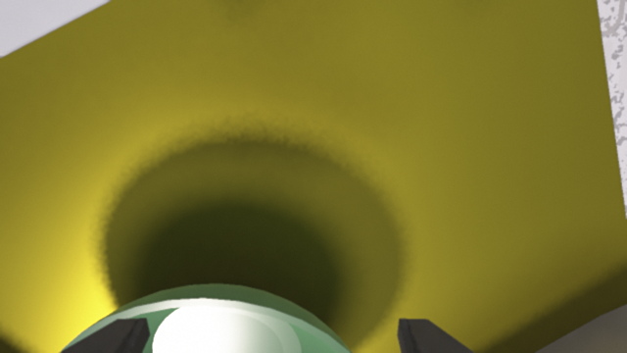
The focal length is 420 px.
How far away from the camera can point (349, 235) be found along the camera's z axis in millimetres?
166

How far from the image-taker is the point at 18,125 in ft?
0.471

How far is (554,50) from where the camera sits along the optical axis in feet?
0.453

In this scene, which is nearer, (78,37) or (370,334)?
(78,37)

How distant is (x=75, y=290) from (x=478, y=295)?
0.168m

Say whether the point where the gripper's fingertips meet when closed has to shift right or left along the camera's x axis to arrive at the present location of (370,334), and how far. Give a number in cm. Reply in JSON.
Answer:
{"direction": "right", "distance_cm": 3.5}

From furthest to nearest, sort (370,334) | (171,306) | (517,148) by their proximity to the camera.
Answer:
(370,334) > (517,148) > (171,306)

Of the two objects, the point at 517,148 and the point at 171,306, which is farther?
the point at 517,148

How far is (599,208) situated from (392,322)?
9.4 cm

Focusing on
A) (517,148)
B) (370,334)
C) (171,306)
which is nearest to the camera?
(171,306)

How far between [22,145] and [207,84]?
6.9 cm

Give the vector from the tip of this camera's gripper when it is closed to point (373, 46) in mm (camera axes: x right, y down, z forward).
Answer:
(29, -78, 32)

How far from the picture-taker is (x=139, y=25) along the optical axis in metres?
0.131

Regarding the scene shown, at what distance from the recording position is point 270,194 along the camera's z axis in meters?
0.158

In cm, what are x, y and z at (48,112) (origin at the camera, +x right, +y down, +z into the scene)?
(-8.8, -2.1, 14.2)

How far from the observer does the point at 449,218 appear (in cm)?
16.4

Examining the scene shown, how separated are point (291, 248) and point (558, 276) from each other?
113 millimetres

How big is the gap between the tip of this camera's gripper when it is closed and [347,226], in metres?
0.067

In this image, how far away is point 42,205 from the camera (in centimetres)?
15.7

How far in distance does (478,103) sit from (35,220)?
16.6 cm

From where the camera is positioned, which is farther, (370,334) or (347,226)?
(370,334)

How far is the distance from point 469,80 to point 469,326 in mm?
110

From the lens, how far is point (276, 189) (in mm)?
157

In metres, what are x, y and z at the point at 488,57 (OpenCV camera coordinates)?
(0.057, -0.039, 0.138)

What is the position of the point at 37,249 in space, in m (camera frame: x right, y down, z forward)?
(-0.107, 0.028, 0.165)

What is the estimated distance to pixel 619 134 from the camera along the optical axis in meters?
0.152
